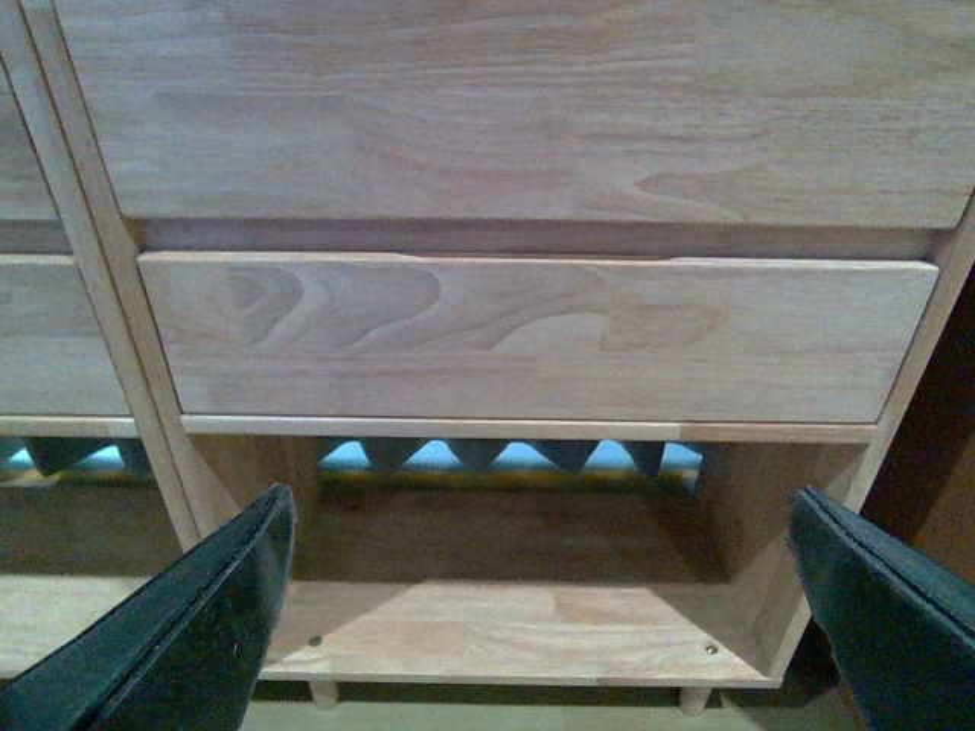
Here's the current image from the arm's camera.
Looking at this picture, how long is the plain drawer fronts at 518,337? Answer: About 0.553 m.
